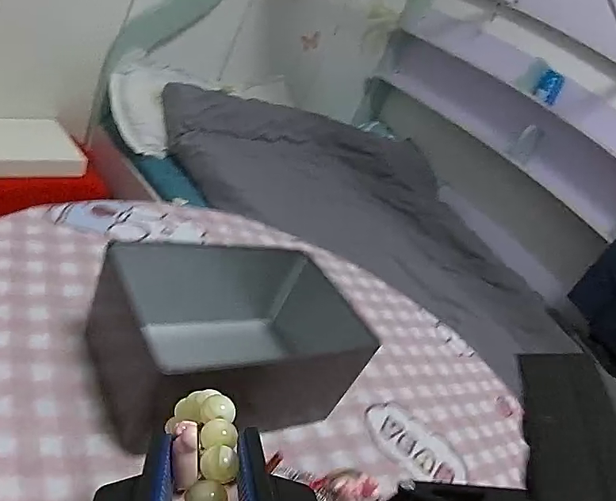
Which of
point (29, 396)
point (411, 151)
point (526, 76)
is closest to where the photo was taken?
point (29, 396)

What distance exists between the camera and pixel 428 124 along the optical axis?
196.5 cm

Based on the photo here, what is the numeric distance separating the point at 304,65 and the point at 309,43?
0.087 meters

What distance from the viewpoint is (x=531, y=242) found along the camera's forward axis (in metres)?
1.634

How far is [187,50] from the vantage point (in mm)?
1447

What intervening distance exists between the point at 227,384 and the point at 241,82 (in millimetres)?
1593

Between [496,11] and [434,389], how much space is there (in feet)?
5.862

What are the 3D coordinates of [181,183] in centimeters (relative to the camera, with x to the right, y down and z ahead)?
(-29.8, -16.5, 114.6)

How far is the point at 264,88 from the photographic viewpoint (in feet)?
5.547

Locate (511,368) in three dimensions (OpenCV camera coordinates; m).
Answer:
(0.438, 0.227, 0.952)

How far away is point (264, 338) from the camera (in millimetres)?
343

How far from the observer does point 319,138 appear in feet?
4.946

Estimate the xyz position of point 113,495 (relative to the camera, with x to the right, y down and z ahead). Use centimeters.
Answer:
(-3.5, 4.5, 7.7)

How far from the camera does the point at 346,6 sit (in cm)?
172.0

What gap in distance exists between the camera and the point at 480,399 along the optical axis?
416mm

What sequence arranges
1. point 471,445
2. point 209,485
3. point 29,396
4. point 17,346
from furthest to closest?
1. point 471,445
2. point 17,346
3. point 29,396
4. point 209,485

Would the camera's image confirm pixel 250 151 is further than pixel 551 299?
No

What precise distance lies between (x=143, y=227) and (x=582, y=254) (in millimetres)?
1535

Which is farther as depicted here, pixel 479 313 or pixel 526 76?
pixel 526 76

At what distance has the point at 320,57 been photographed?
5.890 ft

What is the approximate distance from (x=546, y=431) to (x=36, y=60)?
4.717 feet

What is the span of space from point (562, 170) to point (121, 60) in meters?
1.447
